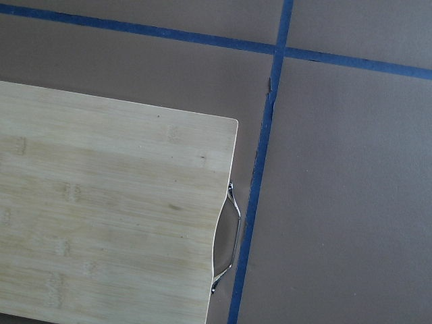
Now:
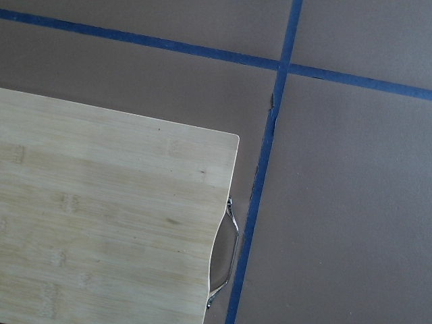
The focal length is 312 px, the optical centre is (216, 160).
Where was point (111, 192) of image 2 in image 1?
[112, 180]
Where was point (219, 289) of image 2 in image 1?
[223, 274]
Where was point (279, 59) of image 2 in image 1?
[275, 43]
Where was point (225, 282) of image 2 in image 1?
[229, 266]
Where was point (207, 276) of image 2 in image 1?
[211, 261]
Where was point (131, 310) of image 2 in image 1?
[137, 297]
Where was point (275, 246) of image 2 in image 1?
[277, 229]
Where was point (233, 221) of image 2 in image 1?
[235, 205]
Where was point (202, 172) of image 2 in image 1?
[203, 157]
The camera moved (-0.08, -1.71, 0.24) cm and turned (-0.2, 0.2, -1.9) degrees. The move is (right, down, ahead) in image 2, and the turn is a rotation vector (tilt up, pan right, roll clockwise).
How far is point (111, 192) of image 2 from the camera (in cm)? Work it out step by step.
Match in image 1: (112, 180)
Lens distortion: small
With the camera's turn undone = (112, 180) rotated by (0.2, -0.2, 1.9) degrees = (110, 175)
Disparity in y = 175 - 192 = -17 px
Pixels from centre = 175 - 160 = 15 px
Depth = (focal length × move down - pixels from centre × move ahead) / disparity = (312 × (-1.71) - 15 × 0.24) / (-17) = (-533.52 - 3.6) / (-17) = -537.12 / (-17) = 31.6 cm
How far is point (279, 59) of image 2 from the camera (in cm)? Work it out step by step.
Match in image 1: (275, 43)
Lens distortion: small
With the camera's turn undone = (275, 43) rotated by (0.2, -0.2, 1.9) degrees = (278, 44)
Disparity in y = 44 - 59 = -15 px
Pixels from centre = 44 - 160 = -116 px
Depth = (focal length × move down - pixels from centre × move ahead) / disparity = (312 × (-1.71) - (-116) × 0.24) / (-15) = (-533.52 - (-27.84)) / (-15) = -505.68 / (-15) = 33.7 cm
